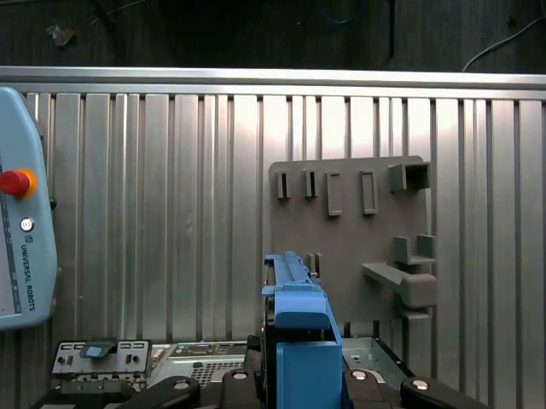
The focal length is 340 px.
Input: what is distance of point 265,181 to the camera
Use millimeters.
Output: Roughly 451 mm from the viewpoint.
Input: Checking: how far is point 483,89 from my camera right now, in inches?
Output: I'd say 18.3 in.
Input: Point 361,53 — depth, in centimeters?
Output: Its depth is about 130.8 cm.
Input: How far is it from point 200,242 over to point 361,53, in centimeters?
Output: Roughly 116.5 cm in a straight line.
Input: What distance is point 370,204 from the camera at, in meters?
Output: Close to 0.442 m.
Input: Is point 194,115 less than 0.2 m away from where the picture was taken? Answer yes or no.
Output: No
